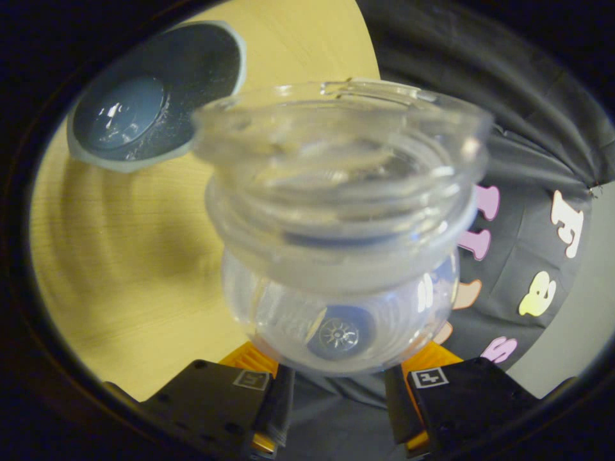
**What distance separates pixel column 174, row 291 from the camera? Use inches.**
Depth: 9.6 in.

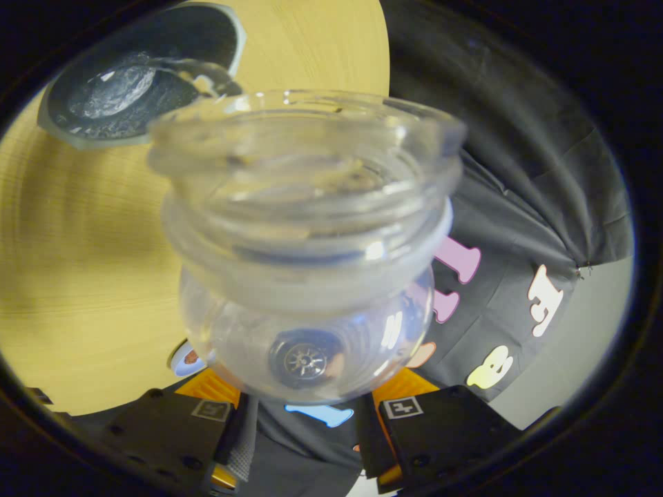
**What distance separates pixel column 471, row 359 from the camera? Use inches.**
Depth: 26.1 in.

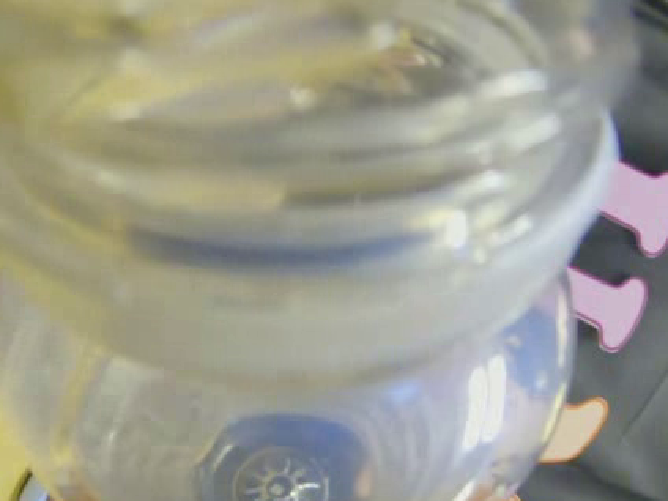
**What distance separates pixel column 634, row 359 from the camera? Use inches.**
Depth: 28.8 in.

